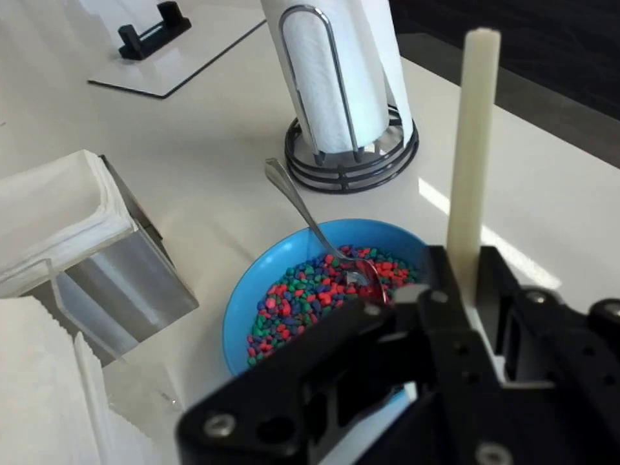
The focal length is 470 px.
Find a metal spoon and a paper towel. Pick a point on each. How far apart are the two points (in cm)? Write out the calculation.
Metal spoon: pixel (367, 276), depth ≈ 39.5 cm
Paper towel: pixel (307, 33), depth ≈ 40.9 cm
Offset across the image ≈ 21.5 cm
Depth offset = 40.9 - 39.5 = 1.4 cm
Distance = √(offset across the image² + depth offset²) = √(21.5² + 1.4²) = 21.5 cm
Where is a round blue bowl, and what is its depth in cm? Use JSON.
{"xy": [367, 233], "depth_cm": 41.5}
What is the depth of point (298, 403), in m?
0.090
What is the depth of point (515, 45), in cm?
225.9
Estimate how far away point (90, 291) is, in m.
0.389
